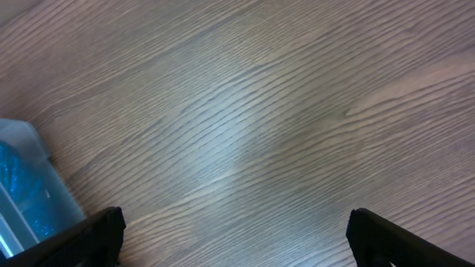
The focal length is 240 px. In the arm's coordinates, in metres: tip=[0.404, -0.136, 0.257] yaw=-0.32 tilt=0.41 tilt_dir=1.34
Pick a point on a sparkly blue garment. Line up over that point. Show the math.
Sparkly blue garment: pixel (20, 177)
Where the gripper would land: (243, 152)
Gap right in the image ≈ -0.298 m
Gap up in the image ≈ -0.031 m
Image right, in the arm's axes = (cos(yaw), sin(yaw)) = (cos(-0.32), sin(-0.32)) = (0.949, -0.315)
Image up, in the arm's axes = (-sin(yaw), cos(yaw)) = (0.315, 0.949)
Move = gap right × image right + gap up × image up = -0.298 × (0.949, -0.315) + (-0.031) × (0.315, 0.949) = (-0.293, 0.064) m
New position = tip + move = (0.404, -0.136) + (-0.293, 0.064) = (0.111, -0.072) m
Distance to move = √((-0.293)² + 0.064²) = 0.300 m
Lined up already (within 0.02 m)? 0.300 ≥ 0.02, so no
